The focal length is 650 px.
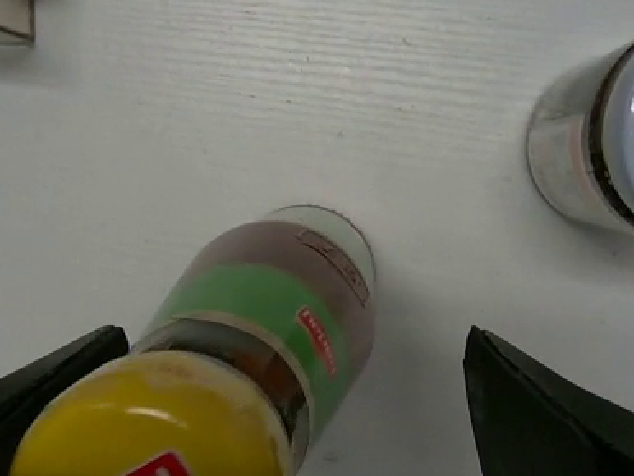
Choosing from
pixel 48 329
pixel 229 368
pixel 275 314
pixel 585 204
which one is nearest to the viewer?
pixel 229 368

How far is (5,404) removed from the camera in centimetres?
9.5

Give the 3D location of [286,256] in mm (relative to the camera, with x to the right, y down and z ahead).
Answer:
(-7, 4, 143)

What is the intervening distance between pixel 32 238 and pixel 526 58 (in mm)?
207

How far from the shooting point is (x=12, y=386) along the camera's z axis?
0.103 m

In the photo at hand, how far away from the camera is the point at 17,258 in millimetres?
265

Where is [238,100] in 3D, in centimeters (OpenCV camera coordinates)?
(-3.0, -5.3, 25.2)

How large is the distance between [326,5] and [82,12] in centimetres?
9.4

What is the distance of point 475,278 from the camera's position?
0.251 metres

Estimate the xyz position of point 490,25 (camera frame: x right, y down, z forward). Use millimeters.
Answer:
(64, -79, 241)

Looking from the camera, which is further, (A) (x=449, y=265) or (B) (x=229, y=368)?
(A) (x=449, y=265)

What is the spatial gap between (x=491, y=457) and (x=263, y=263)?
6.0cm

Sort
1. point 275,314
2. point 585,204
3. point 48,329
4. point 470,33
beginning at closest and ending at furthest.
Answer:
point 275,314
point 585,204
point 470,33
point 48,329

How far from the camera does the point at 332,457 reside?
10.34 inches

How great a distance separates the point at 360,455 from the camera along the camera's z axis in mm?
262

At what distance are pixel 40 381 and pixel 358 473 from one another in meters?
0.185

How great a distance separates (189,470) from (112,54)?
21.5 centimetres

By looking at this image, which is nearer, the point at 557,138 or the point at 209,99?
the point at 557,138

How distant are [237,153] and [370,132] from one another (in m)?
0.052

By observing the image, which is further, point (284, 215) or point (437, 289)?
point (437, 289)

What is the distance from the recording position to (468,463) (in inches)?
10.16

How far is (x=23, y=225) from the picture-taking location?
264mm

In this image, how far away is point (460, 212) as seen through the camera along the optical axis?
0.249 meters
